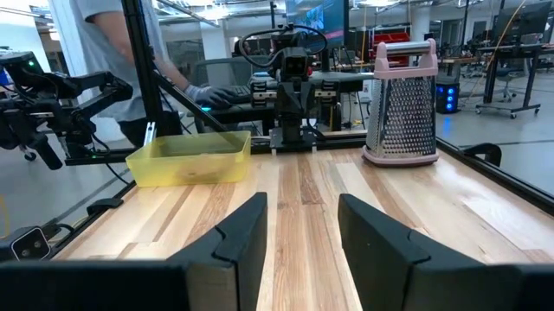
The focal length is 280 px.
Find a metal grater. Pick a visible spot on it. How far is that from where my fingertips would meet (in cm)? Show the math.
Where the fingertips would meet: pixel (305, 204), depth ≈ 10.9 cm
Metal grater: pixel (400, 108), depth ≈ 57.9 cm
Ahead = object depth - fingertip depth = 57.9 - 10.9 = 47.0 cm
Right of the fingertips ≈ 24.1 cm
Down from the fingertips ≈ -11.9 cm
Straight-line distance = √(ahead² + right² + down²) = √(47.0² + 24.1² + (-11.9)²) = 54.1 cm
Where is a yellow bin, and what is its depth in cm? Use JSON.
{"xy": [189, 160], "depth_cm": 58.6}
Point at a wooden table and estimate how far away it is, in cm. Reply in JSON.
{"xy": [489, 220], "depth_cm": 40.8}
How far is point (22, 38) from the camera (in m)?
3.65
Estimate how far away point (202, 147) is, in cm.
75.6
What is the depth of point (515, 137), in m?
3.19
